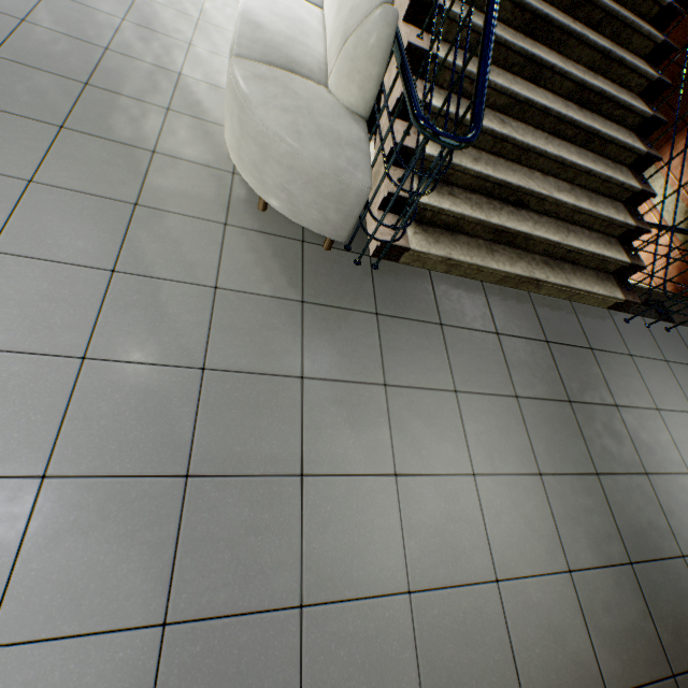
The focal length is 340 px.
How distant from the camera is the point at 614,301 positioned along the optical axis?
10.5 ft

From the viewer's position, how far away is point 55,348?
59.9 inches

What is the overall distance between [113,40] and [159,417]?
3.02 metres

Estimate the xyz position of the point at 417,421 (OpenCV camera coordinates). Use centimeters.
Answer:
(43, 45, 199)

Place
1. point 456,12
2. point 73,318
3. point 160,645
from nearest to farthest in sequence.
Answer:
point 160,645 < point 73,318 < point 456,12

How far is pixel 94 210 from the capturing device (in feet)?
6.25

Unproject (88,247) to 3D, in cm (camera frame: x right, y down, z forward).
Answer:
(-133, -50, 179)

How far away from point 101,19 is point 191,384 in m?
3.16

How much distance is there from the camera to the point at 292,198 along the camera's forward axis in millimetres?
2029

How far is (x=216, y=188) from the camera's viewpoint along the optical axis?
7.52 ft

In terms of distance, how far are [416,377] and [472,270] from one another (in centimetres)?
112

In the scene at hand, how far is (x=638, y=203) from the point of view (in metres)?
3.31

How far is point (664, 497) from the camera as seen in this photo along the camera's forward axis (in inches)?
94.4

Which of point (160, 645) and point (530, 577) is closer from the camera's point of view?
point (160, 645)

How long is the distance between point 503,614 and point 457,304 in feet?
6.07

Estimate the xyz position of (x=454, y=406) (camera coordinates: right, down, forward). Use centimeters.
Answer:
(68, 39, 213)

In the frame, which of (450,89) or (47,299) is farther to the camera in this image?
(450,89)

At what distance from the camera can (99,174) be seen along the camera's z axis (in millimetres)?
2023

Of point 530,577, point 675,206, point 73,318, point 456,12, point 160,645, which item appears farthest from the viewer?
point 675,206

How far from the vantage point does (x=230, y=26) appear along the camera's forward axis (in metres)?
3.34

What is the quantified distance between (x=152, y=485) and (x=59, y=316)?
2.95 feet

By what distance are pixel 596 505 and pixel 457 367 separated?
1.20m

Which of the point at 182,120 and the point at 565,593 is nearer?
the point at 565,593
